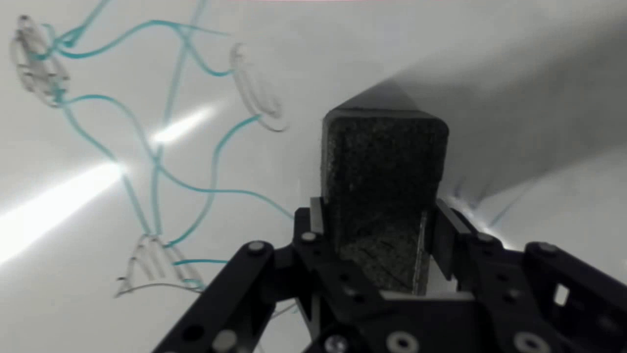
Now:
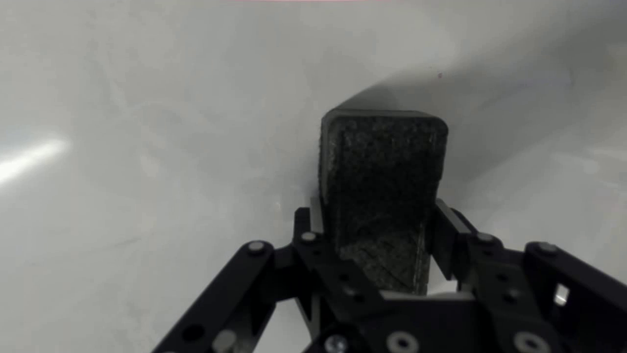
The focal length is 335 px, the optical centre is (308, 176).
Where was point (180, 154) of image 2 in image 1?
[540, 48]
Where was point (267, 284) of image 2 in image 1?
on the gripper
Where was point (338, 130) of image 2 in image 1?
moved
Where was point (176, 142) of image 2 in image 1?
[539, 36]
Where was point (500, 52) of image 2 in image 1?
out of view
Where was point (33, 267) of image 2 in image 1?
hidden
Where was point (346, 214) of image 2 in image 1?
moved
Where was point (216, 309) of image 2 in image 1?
on the gripper
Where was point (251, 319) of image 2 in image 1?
on the gripper
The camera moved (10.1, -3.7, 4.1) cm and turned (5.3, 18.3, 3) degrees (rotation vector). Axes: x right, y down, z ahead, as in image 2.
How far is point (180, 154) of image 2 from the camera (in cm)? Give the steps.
Same point in image 1: (540, 48)
Lens distortion: small
Corrected for the turn = (540, 48) rotated by (-5.3, -18.3, -3) degrees = (398, 90)
Shift in x = 398 - 180 = 218 px
Pixels from centre = 398 - 308 = 90 px
Depth = (focal length * move right - pixels from centre * move ahead) / shift = (335 * 10.1 - 90 * 4.1) / 218 = (3383.5 - 369) / 218 = 3014.5 / 218 = 13.8 cm
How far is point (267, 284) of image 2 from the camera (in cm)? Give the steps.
Same point in image 1: it moves with the camera, so can't triangulate
Depth ~ 11.3 cm
